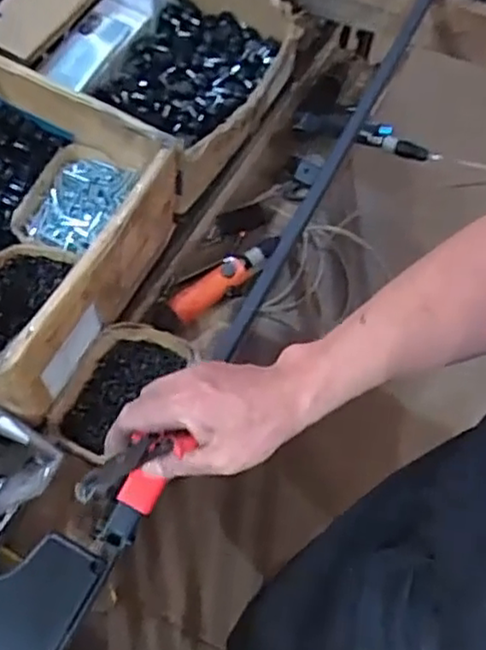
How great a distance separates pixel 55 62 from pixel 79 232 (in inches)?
12.46

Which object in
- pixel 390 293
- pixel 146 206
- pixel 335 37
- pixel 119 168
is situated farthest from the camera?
pixel 335 37

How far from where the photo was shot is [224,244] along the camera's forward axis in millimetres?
990

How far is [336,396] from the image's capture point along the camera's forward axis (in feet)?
1.73

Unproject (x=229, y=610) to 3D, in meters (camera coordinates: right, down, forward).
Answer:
(-0.029, 0.579, 1.417)

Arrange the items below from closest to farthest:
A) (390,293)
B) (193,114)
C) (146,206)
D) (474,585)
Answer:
1. (474,585)
2. (390,293)
3. (146,206)
4. (193,114)

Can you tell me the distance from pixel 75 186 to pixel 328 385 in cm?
51.9

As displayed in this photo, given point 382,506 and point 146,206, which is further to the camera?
point 146,206

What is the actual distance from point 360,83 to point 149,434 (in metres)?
0.89

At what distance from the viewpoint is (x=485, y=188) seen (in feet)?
4.02

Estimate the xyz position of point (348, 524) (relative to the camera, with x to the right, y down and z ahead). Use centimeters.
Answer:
(10.5, 19.8, 69.2)

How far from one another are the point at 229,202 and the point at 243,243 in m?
0.07

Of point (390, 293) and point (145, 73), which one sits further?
point (145, 73)

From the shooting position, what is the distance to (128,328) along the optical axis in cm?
83.2

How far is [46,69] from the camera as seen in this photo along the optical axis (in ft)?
3.22

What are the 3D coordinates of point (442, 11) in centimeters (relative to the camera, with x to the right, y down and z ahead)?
(28.3, -44.6, 94.2)

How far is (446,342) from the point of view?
523mm

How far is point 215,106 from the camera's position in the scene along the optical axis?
39.68 inches

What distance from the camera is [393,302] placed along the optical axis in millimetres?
521

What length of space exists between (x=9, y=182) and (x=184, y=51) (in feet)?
1.20

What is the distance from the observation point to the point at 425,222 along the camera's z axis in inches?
51.24

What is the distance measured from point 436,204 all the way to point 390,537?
32.85 inches

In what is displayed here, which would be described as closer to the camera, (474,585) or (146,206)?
(474,585)
